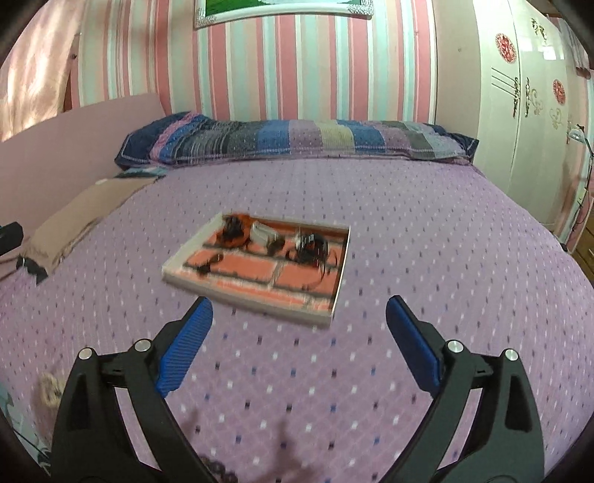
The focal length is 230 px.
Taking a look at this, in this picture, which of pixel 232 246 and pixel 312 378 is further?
pixel 232 246

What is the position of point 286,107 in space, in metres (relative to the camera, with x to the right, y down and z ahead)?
(-0.071, -0.969, 1.531)

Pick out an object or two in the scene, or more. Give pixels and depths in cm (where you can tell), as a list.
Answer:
- striped pillow (297, 139): 107.8 cm
- tan folded cloth (78, 216)
- bed (427, 260): 43.7 cm
- small pale box (264, 233): 46.8 cm
- shallow white-rimmed tray (260, 297)

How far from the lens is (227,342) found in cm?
30.3

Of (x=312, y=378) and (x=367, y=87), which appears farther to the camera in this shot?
(x=367, y=87)

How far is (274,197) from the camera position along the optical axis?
0.71 meters

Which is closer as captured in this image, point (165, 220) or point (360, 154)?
point (165, 220)

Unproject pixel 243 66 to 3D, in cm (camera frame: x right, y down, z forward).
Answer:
(-39.5, -127.6, 135.0)

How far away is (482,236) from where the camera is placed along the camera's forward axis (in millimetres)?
490

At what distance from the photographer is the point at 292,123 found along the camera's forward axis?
52.48 inches

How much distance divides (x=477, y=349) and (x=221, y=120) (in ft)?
6.03

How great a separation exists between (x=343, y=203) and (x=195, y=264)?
43.8cm

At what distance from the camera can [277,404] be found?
22.5 centimetres

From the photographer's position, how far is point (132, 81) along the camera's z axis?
113.5 centimetres

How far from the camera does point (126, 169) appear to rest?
1.11 m

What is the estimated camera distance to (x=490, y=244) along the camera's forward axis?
458 millimetres

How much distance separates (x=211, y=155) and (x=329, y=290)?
1.02 metres

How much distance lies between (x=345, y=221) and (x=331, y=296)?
0.25 metres
